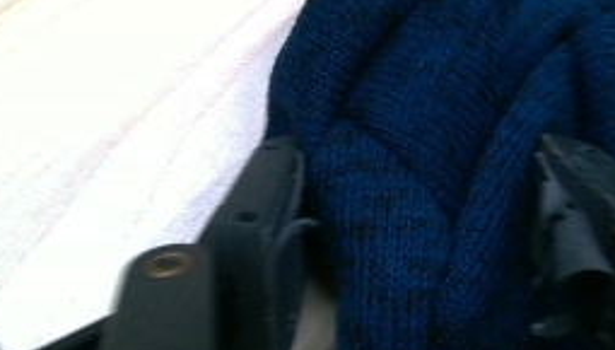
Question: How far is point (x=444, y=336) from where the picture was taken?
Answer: 0.079 metres

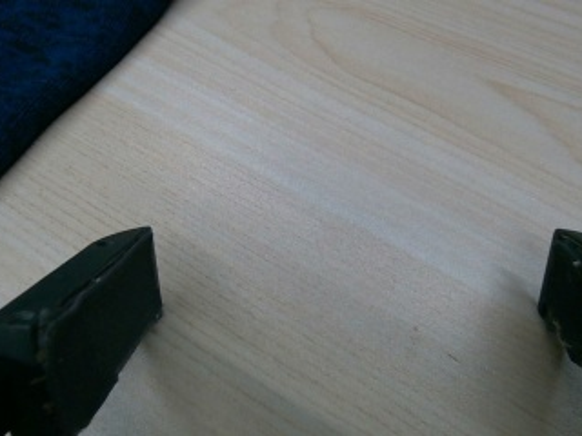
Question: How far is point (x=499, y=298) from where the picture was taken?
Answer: 0.096 metres

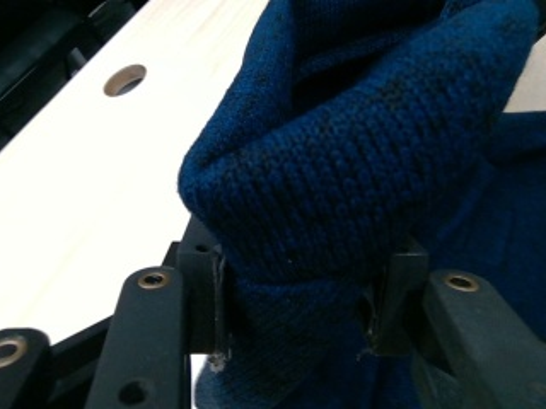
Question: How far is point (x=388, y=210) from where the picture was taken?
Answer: 0.069 metres

